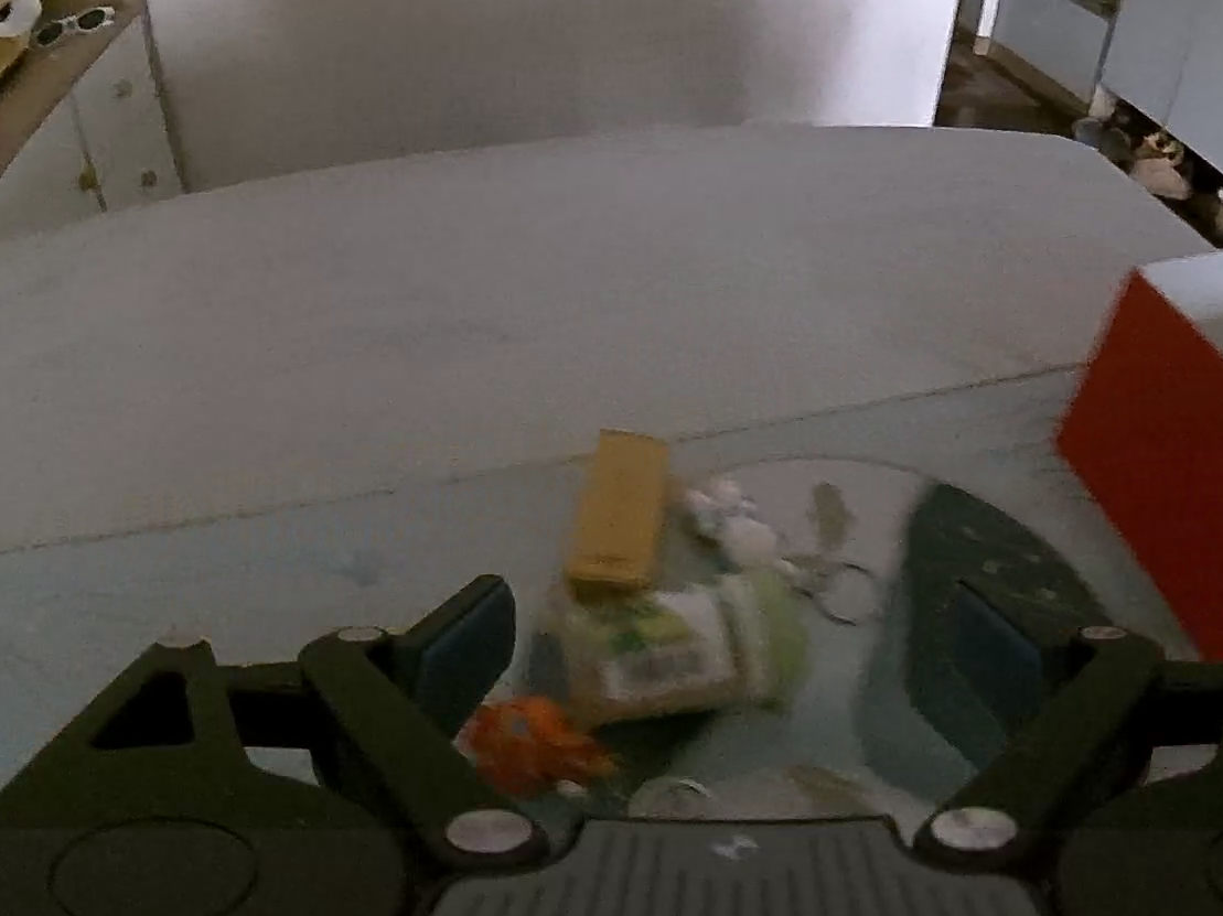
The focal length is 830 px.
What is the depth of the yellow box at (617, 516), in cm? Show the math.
True size ≈ 3.4 cm
Endpoints: (575, 509), (666, 525)
Size in pixels = √((666 - 575)² + (525 - 509)²) = 92 px
Depth = focal length × true size / size in pixels = 830 × 3.4 / 92 = 30.7 cm
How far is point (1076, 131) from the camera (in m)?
2.420
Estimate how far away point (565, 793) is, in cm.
24.6
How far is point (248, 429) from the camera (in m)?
0.348
